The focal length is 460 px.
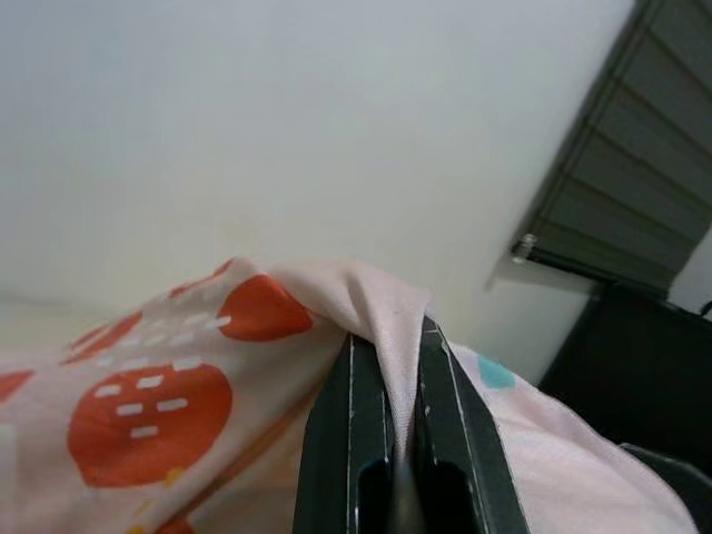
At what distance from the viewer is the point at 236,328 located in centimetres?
12.0

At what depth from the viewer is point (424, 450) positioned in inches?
2.72

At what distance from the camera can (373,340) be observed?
8.3 centimetres

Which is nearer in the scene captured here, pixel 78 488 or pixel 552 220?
pixel 78 488

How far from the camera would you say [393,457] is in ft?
0.228

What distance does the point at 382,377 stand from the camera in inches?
3.07

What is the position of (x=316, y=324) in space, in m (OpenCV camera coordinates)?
(-0.010, 0.014, 0.109)

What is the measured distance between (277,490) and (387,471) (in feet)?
0.128

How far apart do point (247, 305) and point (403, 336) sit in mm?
53

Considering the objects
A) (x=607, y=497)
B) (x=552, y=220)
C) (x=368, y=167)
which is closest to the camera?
(x=607, y=497)

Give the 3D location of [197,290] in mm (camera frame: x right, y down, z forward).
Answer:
(-50, 8, 139)

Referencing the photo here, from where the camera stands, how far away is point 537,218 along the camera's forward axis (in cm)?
102.7

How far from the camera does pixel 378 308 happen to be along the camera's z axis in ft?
0.289

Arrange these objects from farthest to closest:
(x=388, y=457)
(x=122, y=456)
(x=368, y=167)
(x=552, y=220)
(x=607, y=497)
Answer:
(x=552, y=220) → (x=368, y=167) → (x=122, y=456) → (x=607, y=497) → (x=388, y=457)

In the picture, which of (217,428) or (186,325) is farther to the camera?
(186,325)

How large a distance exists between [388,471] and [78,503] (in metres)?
0.100

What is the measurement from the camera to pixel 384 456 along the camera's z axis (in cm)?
6.6

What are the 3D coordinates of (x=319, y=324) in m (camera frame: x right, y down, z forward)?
(-0.010, 0.014, 0.108)

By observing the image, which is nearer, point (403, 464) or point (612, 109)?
point (403, 464)

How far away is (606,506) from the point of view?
94 mm

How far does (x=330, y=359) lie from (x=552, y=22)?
94.2 cm

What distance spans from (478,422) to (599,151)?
1.103 m

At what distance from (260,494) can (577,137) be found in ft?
3.496
